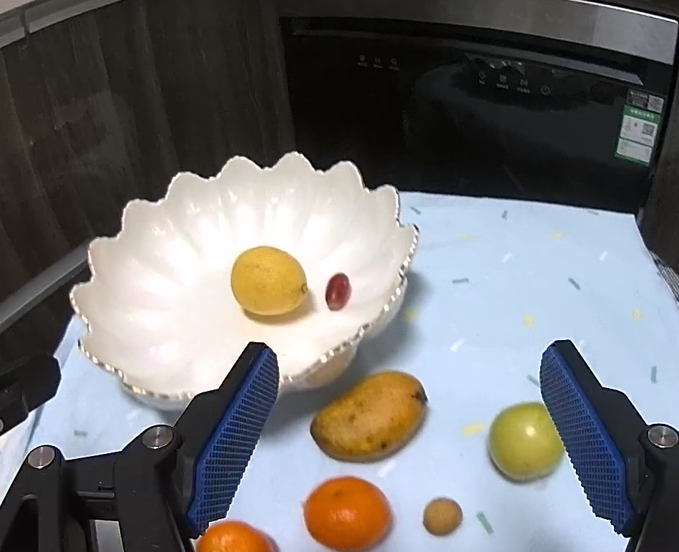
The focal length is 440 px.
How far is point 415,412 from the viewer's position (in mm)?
259

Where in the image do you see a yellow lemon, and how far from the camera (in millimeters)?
(268, 281), 340 millimeters

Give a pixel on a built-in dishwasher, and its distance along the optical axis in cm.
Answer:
(474, 94), 50.1 cm

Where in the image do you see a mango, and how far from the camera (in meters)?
[370, 417], 0.256 meters

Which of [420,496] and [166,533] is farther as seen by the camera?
[420,496]

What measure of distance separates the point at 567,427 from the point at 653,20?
0.436 metres

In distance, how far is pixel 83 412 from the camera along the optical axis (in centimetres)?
30.3

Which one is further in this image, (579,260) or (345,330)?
(579,260)

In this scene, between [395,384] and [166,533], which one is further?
[395,384]

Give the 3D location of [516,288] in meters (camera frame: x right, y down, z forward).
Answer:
(0.150, 0.012, 0.356)

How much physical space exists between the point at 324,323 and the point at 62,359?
0.246m

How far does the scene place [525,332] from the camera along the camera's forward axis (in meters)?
0.320

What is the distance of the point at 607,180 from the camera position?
448 millimetres

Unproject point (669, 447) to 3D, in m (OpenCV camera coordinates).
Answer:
(0.061, 0.035, 0.063)

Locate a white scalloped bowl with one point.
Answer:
(174, 309)

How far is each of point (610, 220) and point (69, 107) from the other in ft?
2.207

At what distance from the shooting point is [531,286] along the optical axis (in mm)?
354

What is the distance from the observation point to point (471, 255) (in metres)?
0.395

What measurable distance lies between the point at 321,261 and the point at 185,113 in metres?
0.394

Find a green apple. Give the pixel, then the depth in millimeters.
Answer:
(524, 442), 216 millimeters

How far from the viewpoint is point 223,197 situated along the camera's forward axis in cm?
43.5

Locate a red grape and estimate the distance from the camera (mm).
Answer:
[336,291], 355 mm

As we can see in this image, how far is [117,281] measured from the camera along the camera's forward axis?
361 millimetres
